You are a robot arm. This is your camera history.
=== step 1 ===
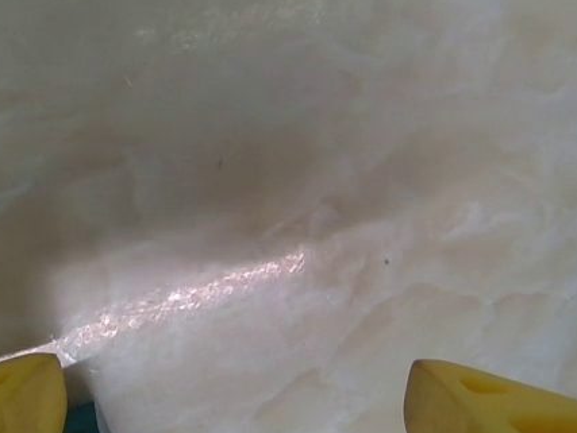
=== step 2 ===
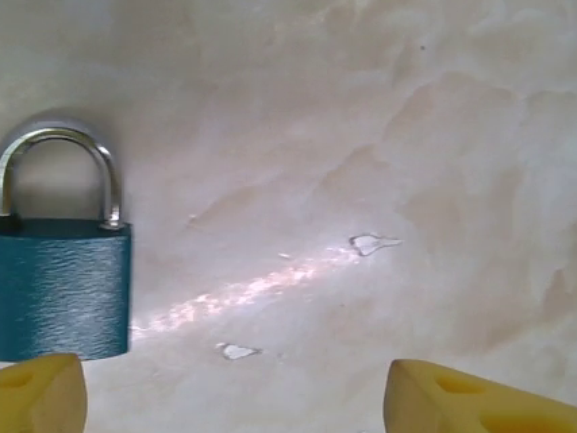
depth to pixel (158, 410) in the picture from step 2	16 centimeters
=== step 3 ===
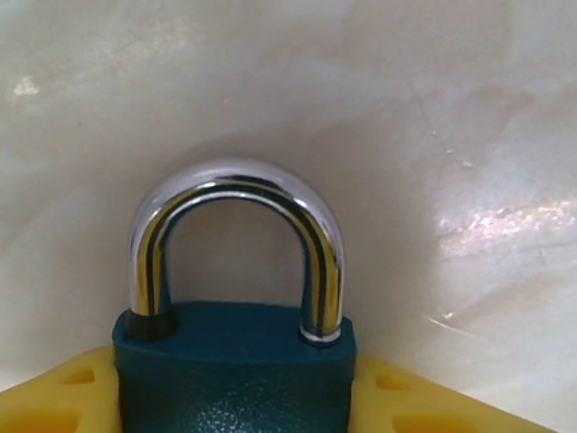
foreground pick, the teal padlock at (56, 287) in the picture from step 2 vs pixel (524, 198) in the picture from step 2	the teal padlock at (56, 287) in the picture from step 2
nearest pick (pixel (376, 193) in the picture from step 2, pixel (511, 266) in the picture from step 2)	pixel (376, 193) in the picture from step 2
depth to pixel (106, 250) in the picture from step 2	13 centimeters
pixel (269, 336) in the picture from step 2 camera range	17 centimeters
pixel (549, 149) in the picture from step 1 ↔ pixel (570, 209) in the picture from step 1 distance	2 centimeters
